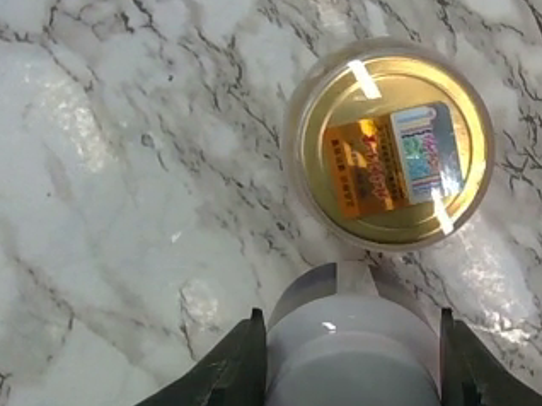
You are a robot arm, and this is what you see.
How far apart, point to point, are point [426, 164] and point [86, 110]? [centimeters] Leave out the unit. 13.7
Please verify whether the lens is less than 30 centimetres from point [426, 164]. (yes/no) Yes.
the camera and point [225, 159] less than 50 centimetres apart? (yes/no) Yes.
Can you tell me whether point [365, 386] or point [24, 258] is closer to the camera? point [365, 386]
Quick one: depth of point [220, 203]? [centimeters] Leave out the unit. 23.0
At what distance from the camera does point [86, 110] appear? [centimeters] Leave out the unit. 23.0
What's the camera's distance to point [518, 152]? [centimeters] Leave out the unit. 21.8
